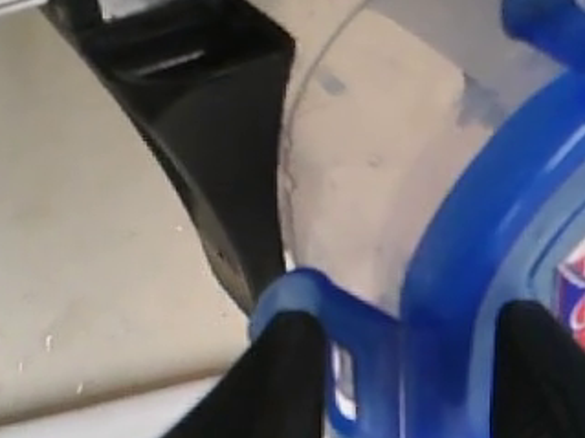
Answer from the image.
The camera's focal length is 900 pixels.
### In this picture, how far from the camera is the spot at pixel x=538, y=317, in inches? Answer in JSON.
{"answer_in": 4}

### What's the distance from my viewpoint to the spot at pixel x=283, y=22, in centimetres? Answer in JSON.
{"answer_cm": 13}

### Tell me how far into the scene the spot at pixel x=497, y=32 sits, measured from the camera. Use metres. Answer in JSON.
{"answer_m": 0.12}

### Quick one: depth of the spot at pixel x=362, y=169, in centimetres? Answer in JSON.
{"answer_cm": 12}

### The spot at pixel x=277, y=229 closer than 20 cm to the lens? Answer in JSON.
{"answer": true}

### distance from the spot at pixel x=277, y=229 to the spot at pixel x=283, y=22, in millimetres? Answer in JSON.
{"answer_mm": 32}

